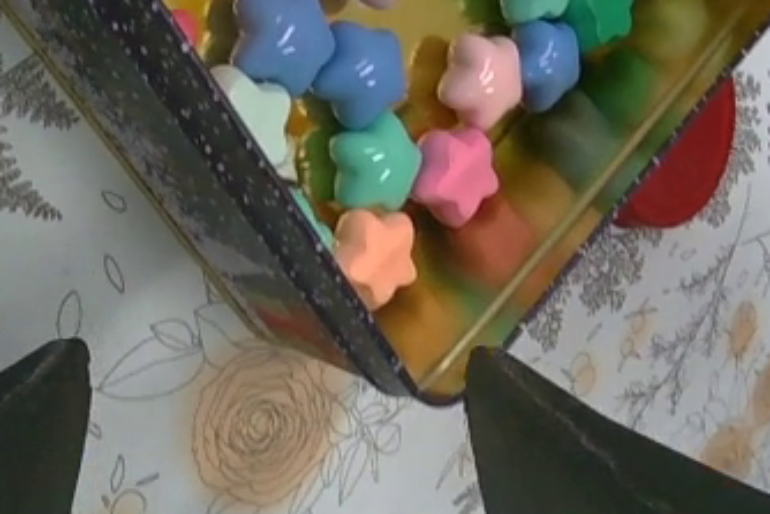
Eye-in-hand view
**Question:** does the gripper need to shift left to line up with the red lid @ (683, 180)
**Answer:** no

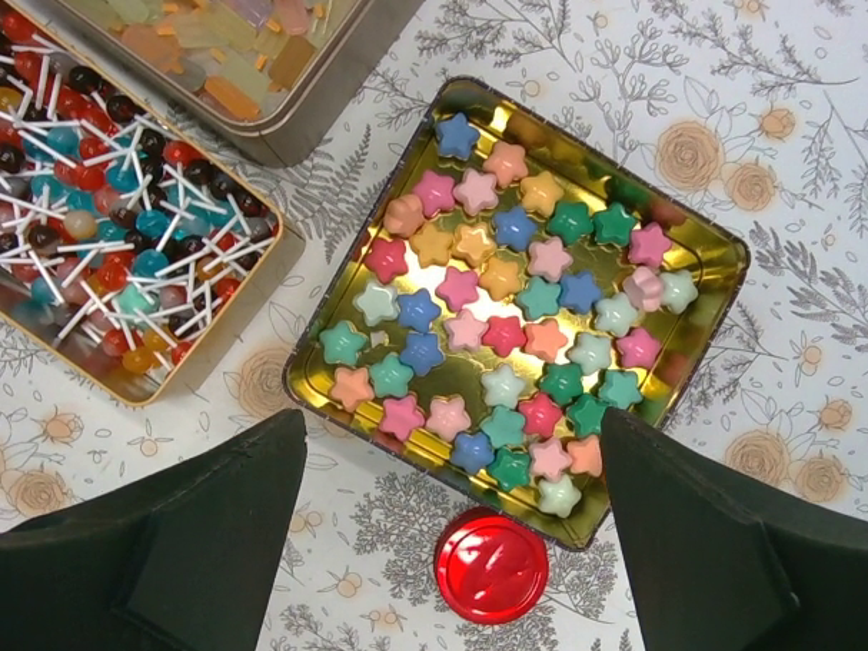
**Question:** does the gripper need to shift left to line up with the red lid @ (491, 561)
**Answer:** no

